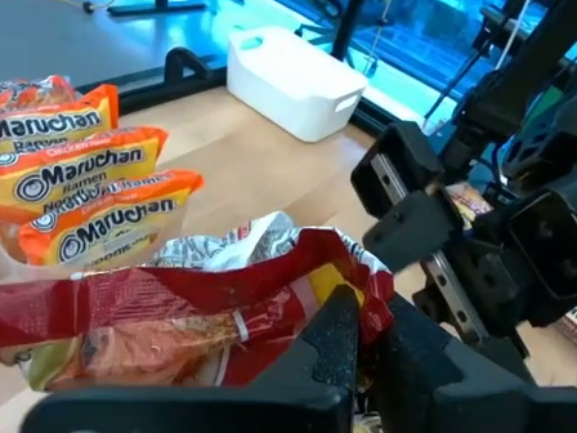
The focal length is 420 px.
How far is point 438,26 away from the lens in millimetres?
3109

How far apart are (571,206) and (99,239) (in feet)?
0.937

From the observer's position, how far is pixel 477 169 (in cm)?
64.8

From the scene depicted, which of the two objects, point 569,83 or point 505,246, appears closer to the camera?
point 505,246

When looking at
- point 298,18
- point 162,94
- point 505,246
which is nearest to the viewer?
point 505,246

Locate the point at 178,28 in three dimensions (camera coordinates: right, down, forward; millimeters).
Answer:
(-742, -1273, 2920)

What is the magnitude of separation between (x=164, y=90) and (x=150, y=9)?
111.31 inches

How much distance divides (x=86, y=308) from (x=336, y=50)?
8.100 ft

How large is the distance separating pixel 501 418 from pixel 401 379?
3.2 cm

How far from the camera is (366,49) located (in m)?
3.140

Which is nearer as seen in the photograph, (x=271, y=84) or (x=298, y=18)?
(x=271, y=84)

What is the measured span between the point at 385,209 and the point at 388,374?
6.90 inches

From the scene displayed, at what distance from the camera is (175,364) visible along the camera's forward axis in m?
0.112

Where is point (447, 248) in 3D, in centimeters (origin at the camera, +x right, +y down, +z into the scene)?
(8.1, 1.6, 20.5)

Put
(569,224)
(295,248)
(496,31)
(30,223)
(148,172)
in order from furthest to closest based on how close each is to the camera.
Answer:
(496,31)
(148,172)
(30,223)
(569,224)
(295,248)

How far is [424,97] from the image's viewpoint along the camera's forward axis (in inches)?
120.37

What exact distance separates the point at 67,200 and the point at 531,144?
0.333m

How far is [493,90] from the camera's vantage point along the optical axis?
1.756 feet

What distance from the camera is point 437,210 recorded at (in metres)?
0.194

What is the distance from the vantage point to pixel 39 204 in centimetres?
30.3

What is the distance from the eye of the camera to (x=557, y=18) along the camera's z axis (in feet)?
1.414

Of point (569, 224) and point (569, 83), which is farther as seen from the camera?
point (569, 83)

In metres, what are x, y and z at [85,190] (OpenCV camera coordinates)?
(-0.151, -0.020, 0.324)
